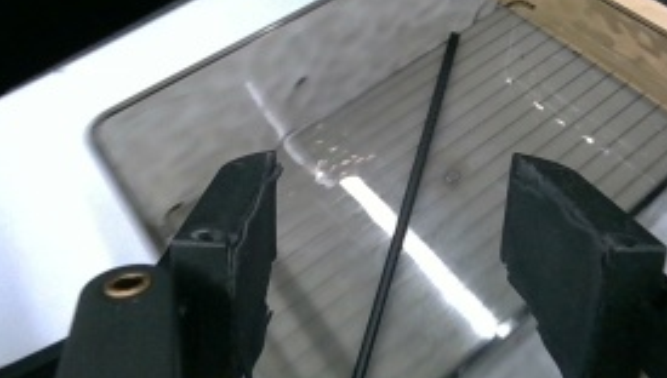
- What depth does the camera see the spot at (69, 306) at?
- Approximately 0.252 m.
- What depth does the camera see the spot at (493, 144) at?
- Approximately 0.269 m.
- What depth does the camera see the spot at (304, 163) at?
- Approximately 0.277 m.
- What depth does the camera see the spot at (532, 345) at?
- Approximately 0.217 m.
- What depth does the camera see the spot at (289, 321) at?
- Approximately 0.235 m.
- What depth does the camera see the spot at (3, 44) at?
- Approximately 0.529 m.
